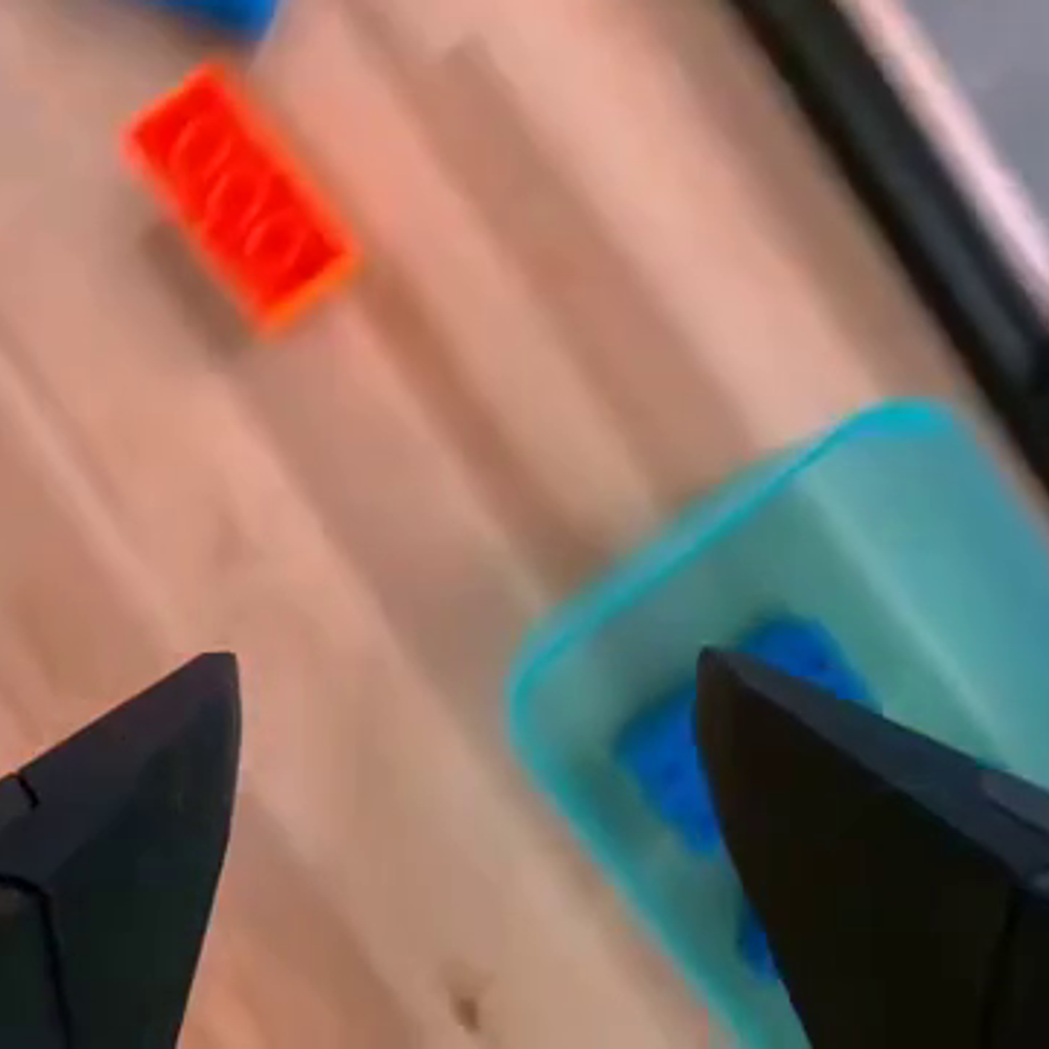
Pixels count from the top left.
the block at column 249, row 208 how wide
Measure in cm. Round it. approximately 3 centimeters
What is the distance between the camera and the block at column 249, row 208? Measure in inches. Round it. approximately 10 inches
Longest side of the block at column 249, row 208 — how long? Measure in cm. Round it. approximately 7 centimeters
